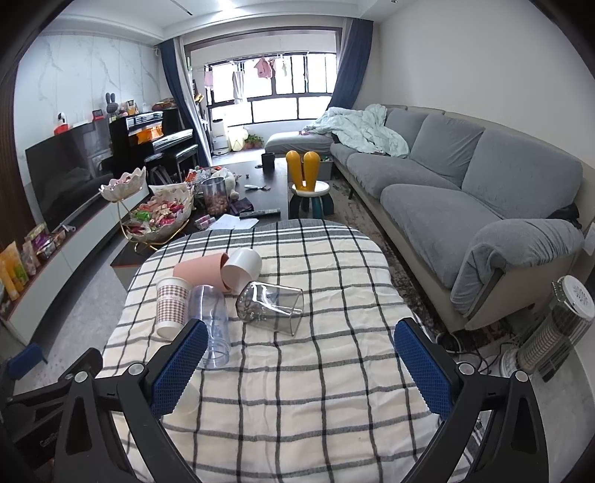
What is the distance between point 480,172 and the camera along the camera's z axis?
0.980m

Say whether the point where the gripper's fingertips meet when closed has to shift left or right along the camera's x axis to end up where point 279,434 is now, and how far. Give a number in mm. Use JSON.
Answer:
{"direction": "left", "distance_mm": 28}

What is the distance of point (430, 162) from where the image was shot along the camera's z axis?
1442mm

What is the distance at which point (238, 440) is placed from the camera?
8.25 inches

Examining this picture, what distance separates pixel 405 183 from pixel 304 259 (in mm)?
1009

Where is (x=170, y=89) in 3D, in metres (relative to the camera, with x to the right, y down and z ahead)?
(-1.980, -2.511, 2.357)

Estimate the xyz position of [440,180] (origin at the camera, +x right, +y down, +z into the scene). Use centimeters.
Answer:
(90.4, -48.4, 123.2)

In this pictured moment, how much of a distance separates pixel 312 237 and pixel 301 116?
4.666m

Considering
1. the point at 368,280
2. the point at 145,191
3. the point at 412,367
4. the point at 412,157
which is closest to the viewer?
the point at 412,367

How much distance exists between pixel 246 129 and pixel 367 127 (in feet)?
10.338

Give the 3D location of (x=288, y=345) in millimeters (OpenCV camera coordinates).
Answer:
(-19, 138, 330)

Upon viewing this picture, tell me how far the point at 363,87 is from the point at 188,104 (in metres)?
2.630

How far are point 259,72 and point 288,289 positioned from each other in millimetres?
4109

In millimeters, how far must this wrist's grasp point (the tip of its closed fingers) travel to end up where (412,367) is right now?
68

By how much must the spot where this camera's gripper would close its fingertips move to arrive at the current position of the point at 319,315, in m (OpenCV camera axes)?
(0.030, 0.065, 0.246)

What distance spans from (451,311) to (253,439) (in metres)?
0.724

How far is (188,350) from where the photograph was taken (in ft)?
0.270

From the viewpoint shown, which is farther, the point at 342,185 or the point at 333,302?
the point at 342,185

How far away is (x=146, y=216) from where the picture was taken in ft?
2.294

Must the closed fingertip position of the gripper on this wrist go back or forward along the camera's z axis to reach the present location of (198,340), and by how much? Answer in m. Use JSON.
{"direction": "back", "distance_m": 0.037}

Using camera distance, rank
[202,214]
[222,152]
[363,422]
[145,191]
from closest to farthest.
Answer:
1. [363,422]
2. [202,214]
3. [145,191]
4. [222,152]

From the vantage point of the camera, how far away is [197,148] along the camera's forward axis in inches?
113.07

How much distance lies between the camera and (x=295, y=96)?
12.811 feet

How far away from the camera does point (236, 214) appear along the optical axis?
0.878 meters

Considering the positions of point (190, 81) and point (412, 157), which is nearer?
point (412, 157)

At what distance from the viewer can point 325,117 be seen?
271.0 cm

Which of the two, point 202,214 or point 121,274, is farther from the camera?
point 202,214
